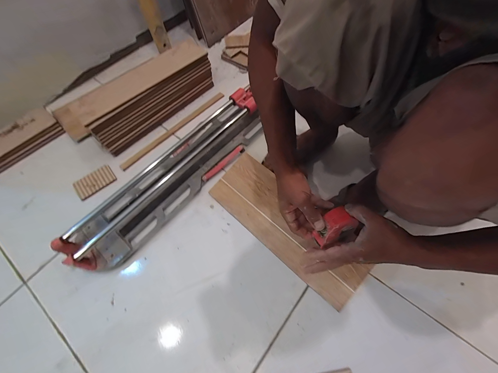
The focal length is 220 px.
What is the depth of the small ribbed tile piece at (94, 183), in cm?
59.4
